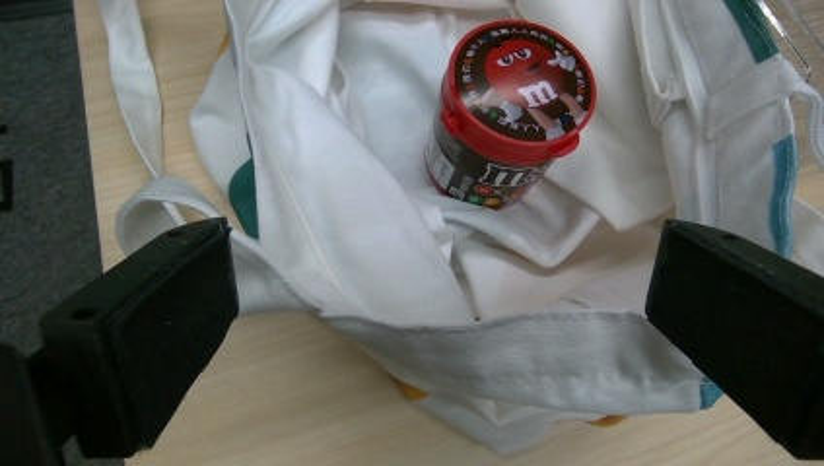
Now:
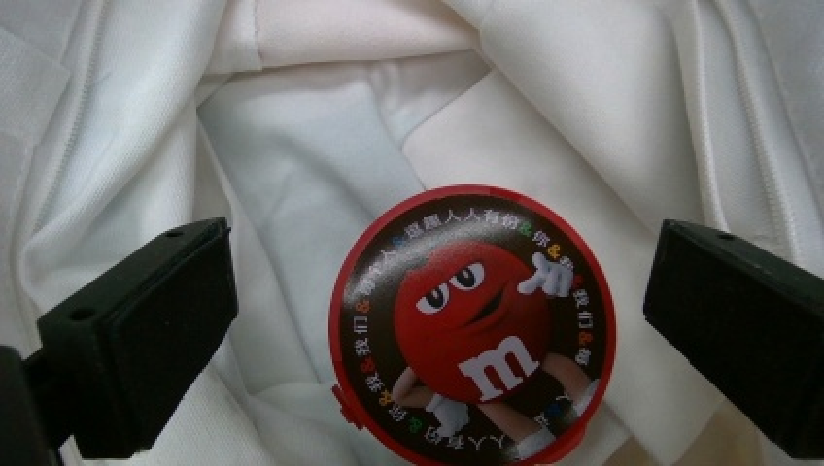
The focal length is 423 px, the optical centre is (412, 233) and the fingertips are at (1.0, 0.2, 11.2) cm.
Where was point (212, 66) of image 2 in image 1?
out of view
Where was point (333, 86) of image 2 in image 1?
[413, 22]
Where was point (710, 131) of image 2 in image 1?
[644, 20]
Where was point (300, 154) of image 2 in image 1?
[388, 55]
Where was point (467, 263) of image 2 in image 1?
[522, 48]
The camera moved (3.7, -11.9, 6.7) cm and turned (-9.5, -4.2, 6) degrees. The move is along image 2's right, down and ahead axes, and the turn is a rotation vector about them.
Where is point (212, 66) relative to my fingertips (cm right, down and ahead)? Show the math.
Match in image 1: out of view, so can't triangulate
Depth by eye ≈ 16.3 cm
Right of the camera = (x - centre x) × depth / focal length = (212 - 412) × 16.3 / 423 = -7.7 cm
Down from the camera = (y - centre y) × depth / focal length = (66 - 233) × 16.3 / 423 = -6.4 cm
Offset = (right, down, depth) - fingertips = (-7.7, -6.4, 16.3) - (1.0, 0.2, 11.2) = (-8.7, -6.6, 5.1) cm
If I closed now, would that point be between the fingertips? no
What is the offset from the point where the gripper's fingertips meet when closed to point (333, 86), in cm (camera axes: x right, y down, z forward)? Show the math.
Match in image 1: (413, 22)
Lens distortion: small
Without the rotation = (413, 22) rotated by (9.5, 4.2, -6) degrees = (417, -75)
Shift in y = -75 - 86 = -161 px
Pixels from centre = -75 - 233 = -308 px
Depth = (focal length × move down - pixels from centre × move ahead) / shift = (423 × (-11.9) - (-308) × 6.7) / (-161) = (-5033.7 - (-2063.6)) / (-161) = -2970.1 / (-161) = 18.4 cm
Right of the camera = (x - centre x) × depth / focal length = (333 - 412) × 18.4 / 423 = -3.4 cm
Down from the camera = (y - centre y) × depth / focal length = (86 - 233) × 18.4 / 423 = -6.4 cm
Offset = (right, down, depth) - fingertips = (-3.4, -6.4, 18.4) - (1.0, 0.2, 11.2) = (-4.4, -6.6, 7.2) cm
If I closed now, would that point be between the fingertips? no
